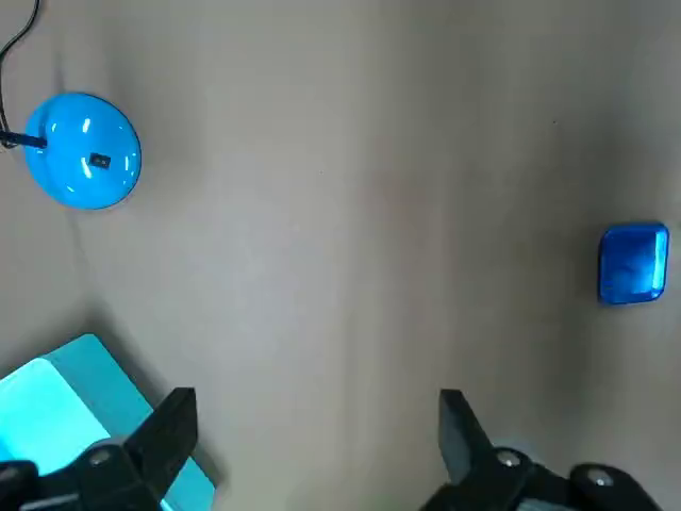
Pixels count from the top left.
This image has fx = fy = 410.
The separation between the fingertips and the screw at column 599, row 476 measures 9 centimeters.
